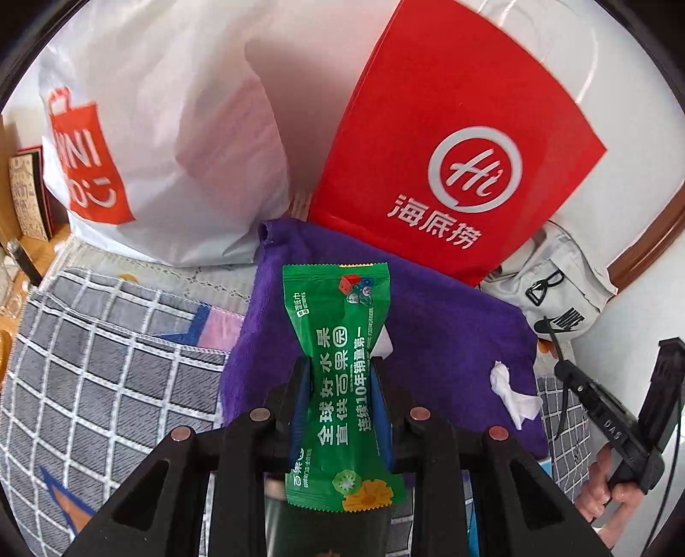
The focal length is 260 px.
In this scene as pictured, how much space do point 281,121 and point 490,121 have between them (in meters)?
0.22

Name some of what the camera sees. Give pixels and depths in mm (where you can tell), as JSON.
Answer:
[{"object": "crumpled white tissue", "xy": [512, 396], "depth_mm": 251}, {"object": "green snack packet", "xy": [341, 377], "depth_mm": 110}, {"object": "grey checked blanket", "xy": [107, 369]}, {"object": "purple towel", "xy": [450, 339], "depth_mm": 278}, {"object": "white Miniso plastic bag", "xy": [163, 142], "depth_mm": 86}]

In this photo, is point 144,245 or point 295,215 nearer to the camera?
point 144,245

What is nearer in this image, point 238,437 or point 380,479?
point 238,437

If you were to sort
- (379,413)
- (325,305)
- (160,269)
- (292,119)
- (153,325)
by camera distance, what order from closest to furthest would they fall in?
1. (379,413)
2. (325,305)
3. (153,325)
4. (160,269)
5. (292,119)

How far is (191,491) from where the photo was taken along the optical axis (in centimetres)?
4.8

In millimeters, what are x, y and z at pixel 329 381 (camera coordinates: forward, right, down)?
(110, -4, 36)

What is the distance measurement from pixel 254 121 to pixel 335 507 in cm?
21.0

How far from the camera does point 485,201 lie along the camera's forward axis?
198 mm

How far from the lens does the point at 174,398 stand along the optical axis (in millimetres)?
158

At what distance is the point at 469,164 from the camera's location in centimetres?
17.1

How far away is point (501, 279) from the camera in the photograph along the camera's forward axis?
12.65 inches

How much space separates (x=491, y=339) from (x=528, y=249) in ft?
0.43

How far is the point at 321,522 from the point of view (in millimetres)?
104

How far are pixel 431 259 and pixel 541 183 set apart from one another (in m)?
0.14

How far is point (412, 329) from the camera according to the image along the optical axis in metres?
0.27

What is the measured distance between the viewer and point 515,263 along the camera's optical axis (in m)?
0.29

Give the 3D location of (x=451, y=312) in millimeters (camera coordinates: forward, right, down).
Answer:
(294, 135, 17)
